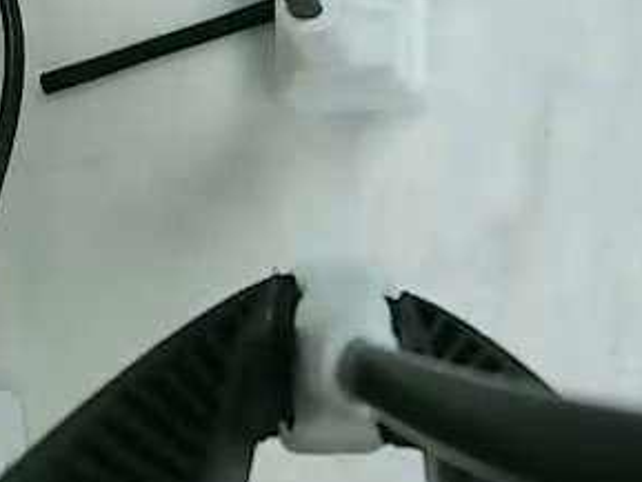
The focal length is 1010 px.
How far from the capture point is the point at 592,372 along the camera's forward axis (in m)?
0.203

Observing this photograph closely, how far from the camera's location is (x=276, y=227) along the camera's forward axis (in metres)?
0.218

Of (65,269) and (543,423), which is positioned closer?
(543,423)

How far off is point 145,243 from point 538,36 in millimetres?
96

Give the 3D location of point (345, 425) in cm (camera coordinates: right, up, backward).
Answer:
(0.3, -2.2, -12.3)

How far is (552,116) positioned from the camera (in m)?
0.207

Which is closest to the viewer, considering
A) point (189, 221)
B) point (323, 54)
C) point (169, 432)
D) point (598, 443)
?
point (598, 443)

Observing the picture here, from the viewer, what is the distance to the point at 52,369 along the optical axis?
22.5 centimetres

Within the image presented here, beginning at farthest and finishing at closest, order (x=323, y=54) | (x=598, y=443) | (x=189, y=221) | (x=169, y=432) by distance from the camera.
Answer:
1. (x=189, y=221)
2. (x=323, y=54)
3. (x=169, y=432)
4. (x=598, y=443)

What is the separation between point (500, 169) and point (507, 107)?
1.3 centimetres

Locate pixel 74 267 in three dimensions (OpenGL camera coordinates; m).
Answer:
(-0.054, -0.006, -0.226)

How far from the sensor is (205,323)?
0.411ft

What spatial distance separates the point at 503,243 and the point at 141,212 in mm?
79

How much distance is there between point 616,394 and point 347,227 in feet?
0.210

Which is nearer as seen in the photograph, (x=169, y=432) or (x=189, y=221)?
(x=169, y=432)

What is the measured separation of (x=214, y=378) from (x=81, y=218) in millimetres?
120

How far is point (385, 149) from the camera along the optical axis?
0.214 meters

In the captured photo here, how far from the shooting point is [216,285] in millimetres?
219

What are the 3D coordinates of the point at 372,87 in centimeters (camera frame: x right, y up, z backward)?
(1.0, 3.0, -19.2)

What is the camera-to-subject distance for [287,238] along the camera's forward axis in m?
0.217

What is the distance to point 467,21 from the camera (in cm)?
21.2

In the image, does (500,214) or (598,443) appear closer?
(598,443)
